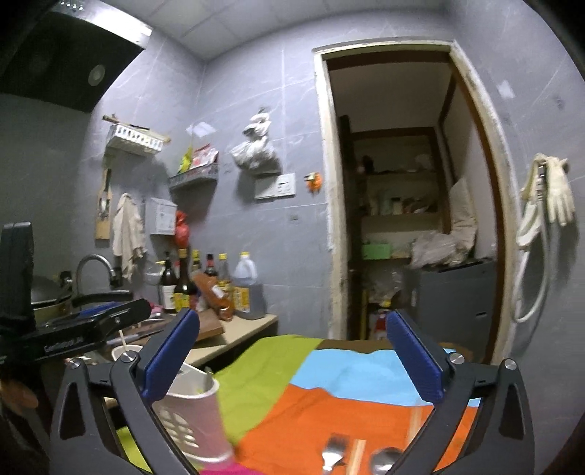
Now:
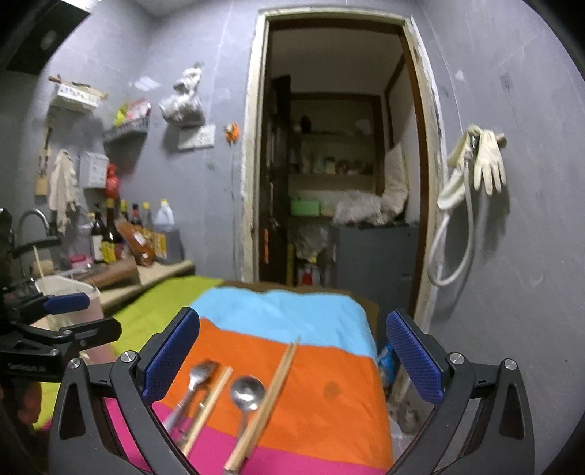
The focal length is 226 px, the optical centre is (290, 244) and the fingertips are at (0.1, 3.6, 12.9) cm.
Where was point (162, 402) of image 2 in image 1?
out of view
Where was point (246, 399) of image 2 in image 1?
[386, 469]
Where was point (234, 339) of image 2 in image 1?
[357, 408]
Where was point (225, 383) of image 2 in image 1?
[362, 458]
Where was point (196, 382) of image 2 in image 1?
[333, 462]
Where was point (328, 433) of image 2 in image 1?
out of view
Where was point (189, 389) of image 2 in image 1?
[326, 470]
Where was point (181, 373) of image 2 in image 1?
[309, 452]
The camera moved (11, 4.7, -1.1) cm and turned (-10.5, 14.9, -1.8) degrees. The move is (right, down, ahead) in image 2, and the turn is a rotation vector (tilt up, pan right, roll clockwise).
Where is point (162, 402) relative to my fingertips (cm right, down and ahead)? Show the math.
Match in image 1: out of view, so can't triangulate
Estimated depth ~ 18.7 cm
Right of the camera ~ -15.4 cm
Down from the camera ~ 19.1 cm
From the fingertips = (right, down, depth) - fingertips = (-15.4, 19.1, 18.7) - (0.1, 3.6, 12.9) = (-15.5, 15.5, 5.8) cm
Between the fingers? no
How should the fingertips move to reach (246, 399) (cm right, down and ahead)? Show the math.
Match in image 1: (386, 469)
Lens distortion: too large to triangulate
Estimated depth ~ 21.0 cm
Right of the camera ~ -5.0 cm
Down from the camera ~ 17.9 cm
From the fingertips = (right, down, depth) - fingertips = (-5.0, 17.9, 21.0) - (0.1, 3.6, 12.9) = (-5.1, 14.3, 8.1) cm
Between the fingers? no
